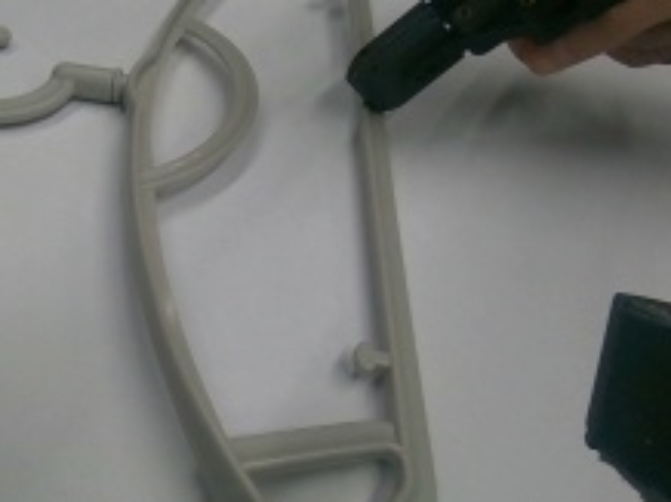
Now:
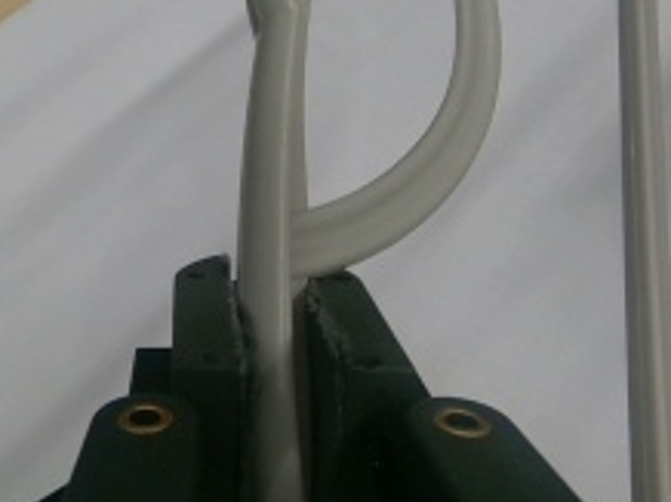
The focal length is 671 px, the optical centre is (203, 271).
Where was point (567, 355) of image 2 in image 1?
[315, 228]
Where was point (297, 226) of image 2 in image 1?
moved
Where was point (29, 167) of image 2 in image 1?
out of view
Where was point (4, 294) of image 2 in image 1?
out of view
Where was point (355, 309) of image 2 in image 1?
on the gripper
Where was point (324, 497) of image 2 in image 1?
on the gripper
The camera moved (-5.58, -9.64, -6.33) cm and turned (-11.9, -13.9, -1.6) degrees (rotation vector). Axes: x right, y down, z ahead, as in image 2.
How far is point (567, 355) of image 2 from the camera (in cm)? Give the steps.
Match in image 1: (315, 228)
Lens distortion: small
Without the rotation = (315, 228) rotated by (11.9, 13.9, 1.6) degrees = (505, 80)
Disparity in y = 80 - 355 = -275 px
Pixels from centre = 80 - 271 = -191 px
Depth = (focal length * move down - pixels from centre * move ahead) / disparity = (671 * (-9.64) - (-191) * (-6.33)) / (-275) = (-6468.44 - 1209.03) / (-275) = -7677.47 / (-275) = 27.9 cm
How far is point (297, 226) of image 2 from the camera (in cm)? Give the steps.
Match in image 1: it moved, so can't triangulate
Depth by eye: about 10.4 cm
